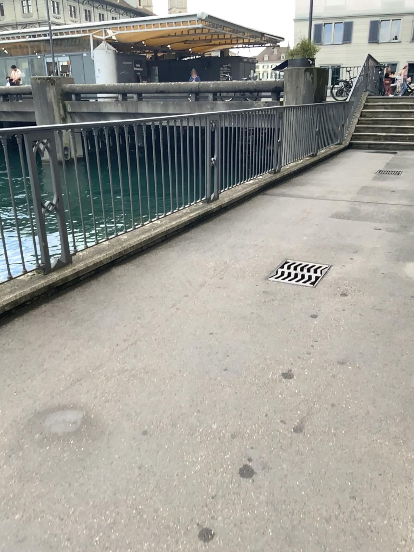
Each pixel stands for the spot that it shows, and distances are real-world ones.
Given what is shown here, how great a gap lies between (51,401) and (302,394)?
117 cm

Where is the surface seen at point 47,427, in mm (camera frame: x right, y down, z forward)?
(-679, 672, 1969)

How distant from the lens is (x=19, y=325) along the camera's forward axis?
9.42ft

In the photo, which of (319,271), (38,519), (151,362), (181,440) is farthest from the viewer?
(319,271)

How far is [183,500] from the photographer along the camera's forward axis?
1.61 metres

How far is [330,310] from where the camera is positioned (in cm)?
305

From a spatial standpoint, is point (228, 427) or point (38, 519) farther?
point (228, 427)

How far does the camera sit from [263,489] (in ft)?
5.40

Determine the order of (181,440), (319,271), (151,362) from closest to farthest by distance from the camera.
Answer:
(181,440)
(151,362)
(319,271)

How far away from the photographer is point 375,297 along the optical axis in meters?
3.21

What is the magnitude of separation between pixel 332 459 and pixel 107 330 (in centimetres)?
154

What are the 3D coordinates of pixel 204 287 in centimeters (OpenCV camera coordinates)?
(-1, 13, 344)

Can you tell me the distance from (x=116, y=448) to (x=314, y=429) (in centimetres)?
83

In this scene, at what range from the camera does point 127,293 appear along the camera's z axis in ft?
10.9

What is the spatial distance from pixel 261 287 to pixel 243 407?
1.47 m

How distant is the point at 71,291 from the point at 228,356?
145 centimetres

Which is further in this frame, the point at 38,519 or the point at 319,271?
the point at 319,271

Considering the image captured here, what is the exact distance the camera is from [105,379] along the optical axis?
90.5 inches

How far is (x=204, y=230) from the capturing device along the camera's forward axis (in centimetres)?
487

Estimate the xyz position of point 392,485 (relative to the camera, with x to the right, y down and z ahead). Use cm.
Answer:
(67, 77, 165)

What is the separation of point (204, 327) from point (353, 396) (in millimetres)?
1001

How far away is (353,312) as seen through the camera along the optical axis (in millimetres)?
3002
